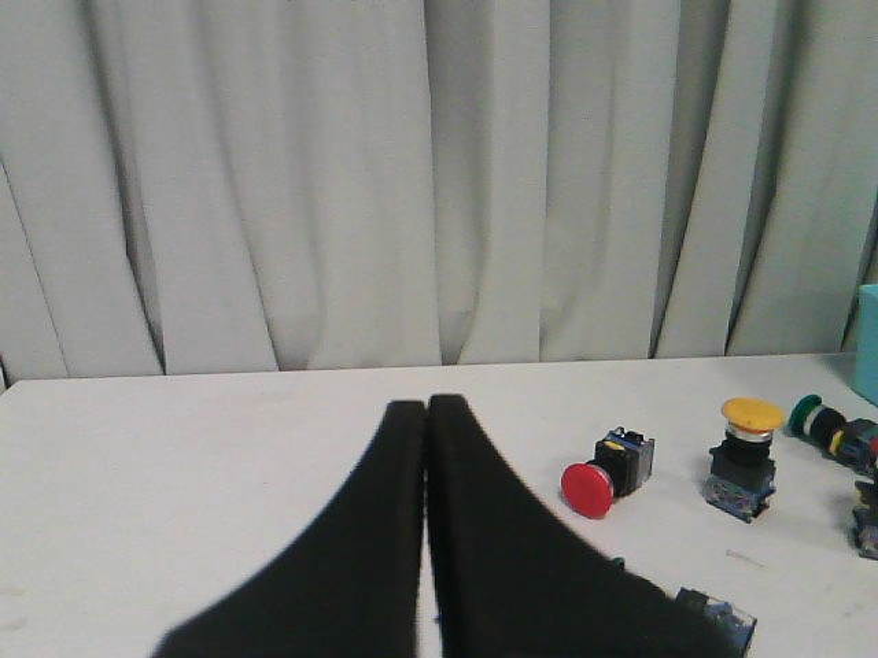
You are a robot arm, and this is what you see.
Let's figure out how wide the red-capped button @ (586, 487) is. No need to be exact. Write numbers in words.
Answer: thirty-six millimetres
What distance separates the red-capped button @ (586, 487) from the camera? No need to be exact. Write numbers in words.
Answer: four hundred sixty-eight millimetres
